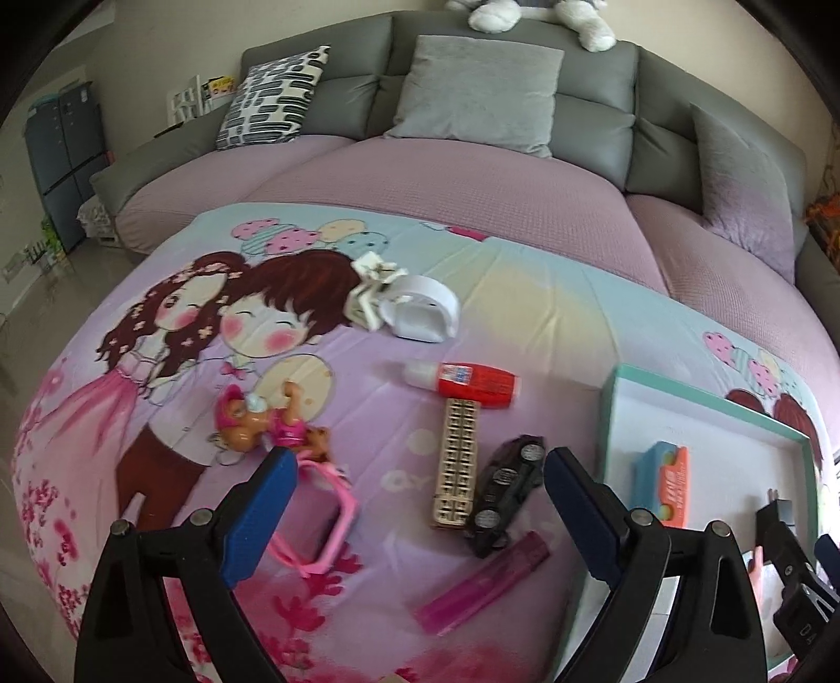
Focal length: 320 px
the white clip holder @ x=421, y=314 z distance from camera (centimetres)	24.6
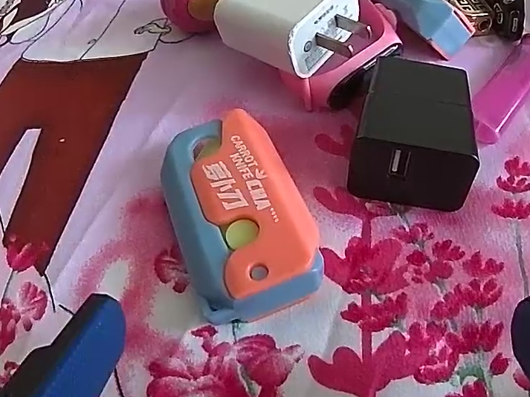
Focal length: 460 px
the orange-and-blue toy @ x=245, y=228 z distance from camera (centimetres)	13.3
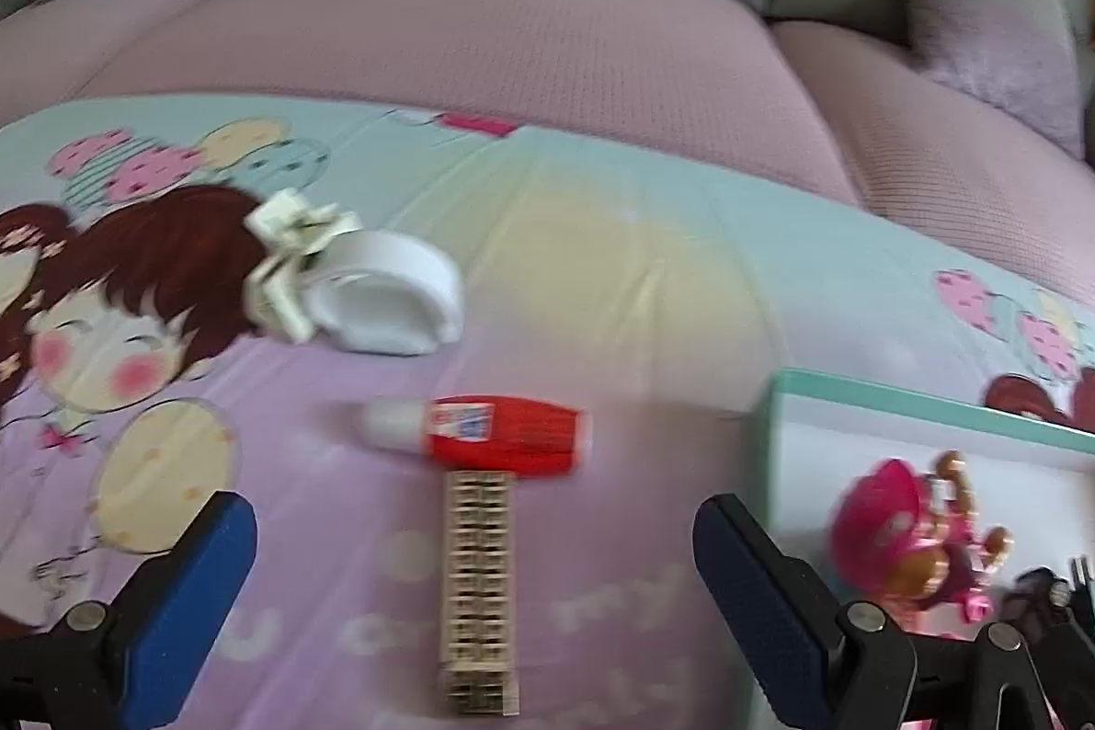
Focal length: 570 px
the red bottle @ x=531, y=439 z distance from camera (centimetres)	18.2
